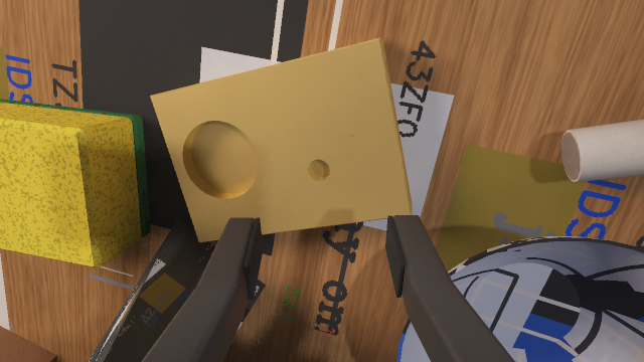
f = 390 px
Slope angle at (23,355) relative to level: 90°
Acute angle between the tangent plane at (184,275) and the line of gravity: 0°
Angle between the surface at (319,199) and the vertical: 90°
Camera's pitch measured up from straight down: 21°
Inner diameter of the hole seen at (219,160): 3 cm
